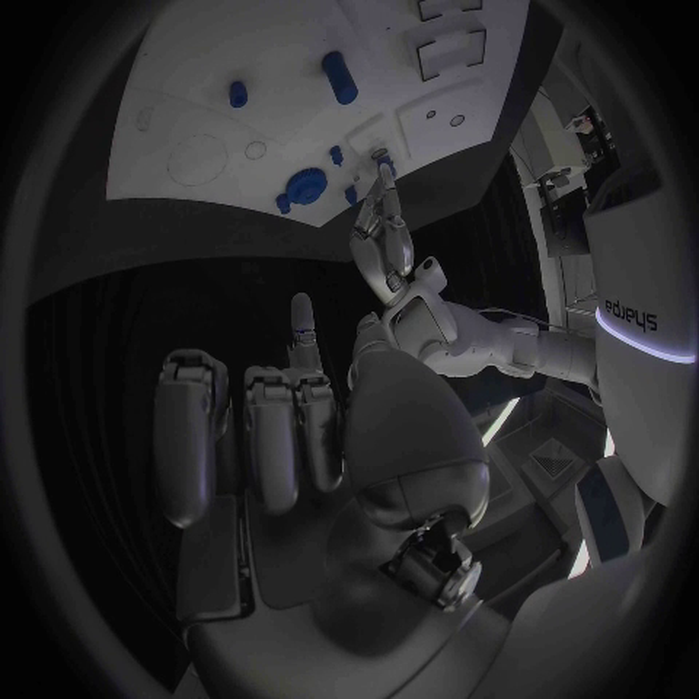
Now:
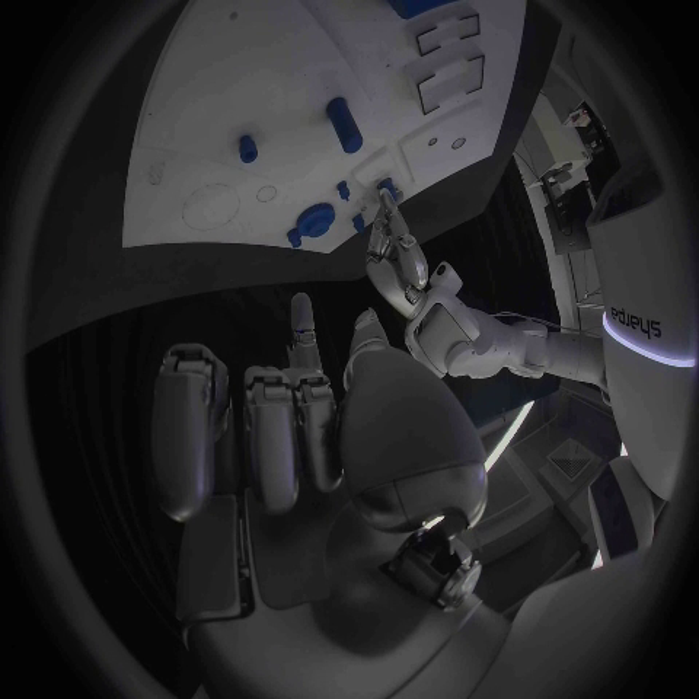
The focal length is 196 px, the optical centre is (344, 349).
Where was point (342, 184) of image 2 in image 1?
[336, 149]
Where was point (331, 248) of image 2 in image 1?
[321, 221]
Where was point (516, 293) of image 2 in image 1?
[506, 290]
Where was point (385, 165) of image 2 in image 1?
[381, 133]
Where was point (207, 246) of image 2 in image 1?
[192, 205]
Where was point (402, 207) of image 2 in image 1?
[398, 185]
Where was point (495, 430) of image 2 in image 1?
[479, 425]
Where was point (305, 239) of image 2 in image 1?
[294, 207]
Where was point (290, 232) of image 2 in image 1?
[279, 197]
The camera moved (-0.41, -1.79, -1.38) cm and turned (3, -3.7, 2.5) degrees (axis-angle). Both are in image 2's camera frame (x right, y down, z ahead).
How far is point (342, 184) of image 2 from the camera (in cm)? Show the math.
Same point in image 1: (336, 149)
Lens distortion: too large to triangulate
Estimated depth ≈ 22.2 cm
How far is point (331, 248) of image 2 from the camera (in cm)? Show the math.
Same point in image 1: (321, 221)
Lens distortion: too large to triangulate
Estimated depth ≈ 41.6 cm
